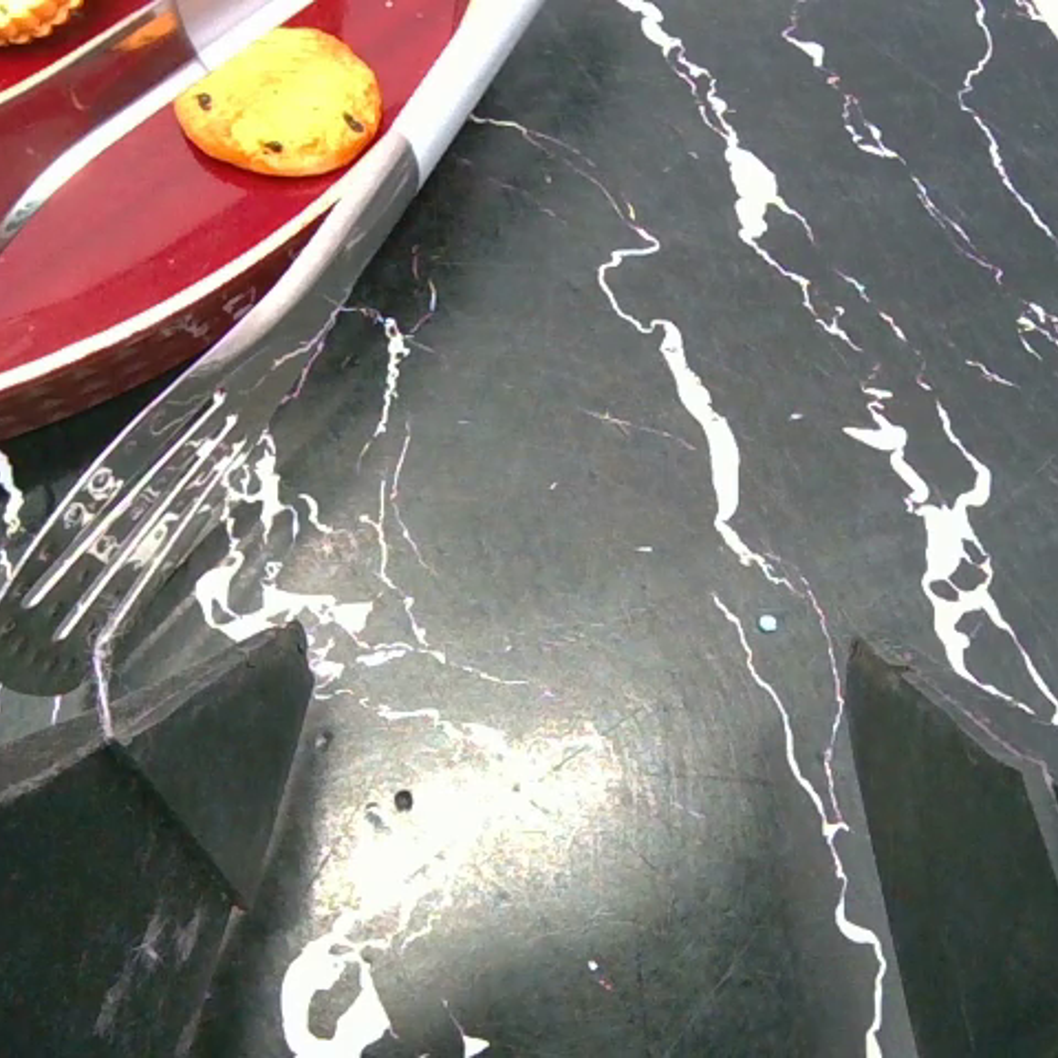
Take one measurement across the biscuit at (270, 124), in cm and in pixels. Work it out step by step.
Physical size ≈ 3.9 cm
Edges: (220, 160), (362, 60)
Apparent size = √((362 - 220)² + (160 - 60)²) = 174 px
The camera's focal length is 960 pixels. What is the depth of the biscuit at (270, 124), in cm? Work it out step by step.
Distance from the camera = focal length · physical size / apparent size = 960 · 3.9 / 174 = 21.5 cm
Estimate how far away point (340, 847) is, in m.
0.159
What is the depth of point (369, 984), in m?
0.152
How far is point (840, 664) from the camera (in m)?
0.185
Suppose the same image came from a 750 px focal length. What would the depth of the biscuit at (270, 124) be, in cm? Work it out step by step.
Distance from the camera = focal length · physical size / apparent size = 750 · 3.9 / 174 = 16.8 cm
